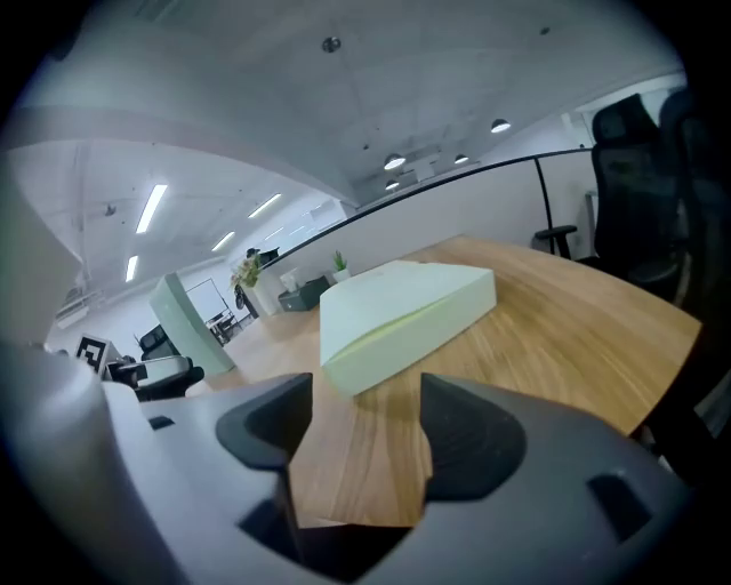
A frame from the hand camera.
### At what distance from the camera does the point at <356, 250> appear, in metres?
Approx. 0.774 metres.

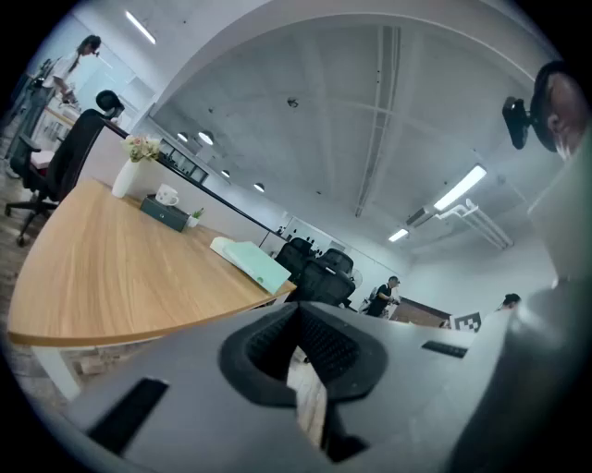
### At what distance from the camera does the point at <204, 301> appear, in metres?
Approx. 0.313 metres.

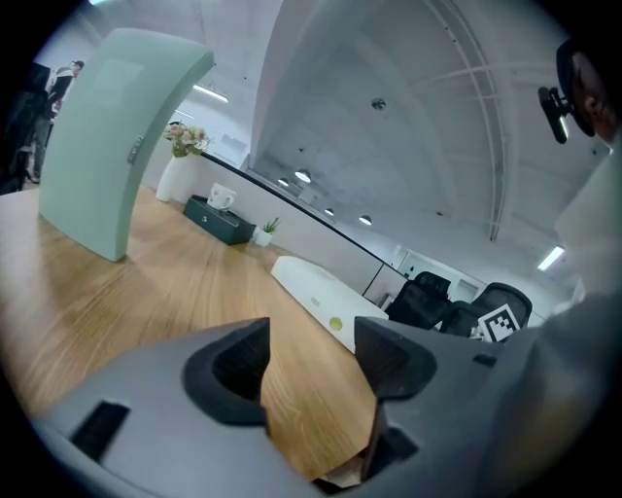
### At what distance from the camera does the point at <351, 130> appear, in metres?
Approx. 2.743 metres.

